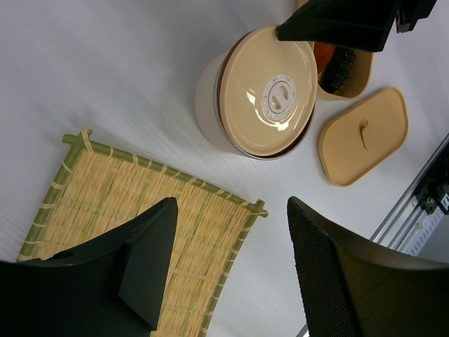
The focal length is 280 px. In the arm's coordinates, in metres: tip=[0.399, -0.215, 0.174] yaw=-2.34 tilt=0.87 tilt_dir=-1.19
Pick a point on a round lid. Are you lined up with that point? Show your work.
Round lid: at (267, 87)
Where the gripper would land if lowered vertically: (169, 174)
Gap right in the picture ≈ 0.076 m
Gap up in the picture ≈ 0.082 m
Picture right, in the arm's axes = (cos(yaw), sin(yaw)) = (cos(-2.34), sin(-2.34)) = (-0.696, -0.718)
Picture up, in the arm's axes = (-sin(yaw), cos(yaw)) = (0.718, -0.696)
Move = gap right * picture right + gap up * picture up = 0.076 * (-0.696, -0.718) + 0.082 * (0.718, -0.696) = (0.006, -0.112) m
Target = tip + move = (0.399, -0.215) + (0.006, -0.112) = (0.405, -0.327) m
Distance to move = sqrt(0.006^2 + (-0.112)^2) = 0.112 m
Lined up (within 0.02 m)? 0.112 >= 0.02, so no
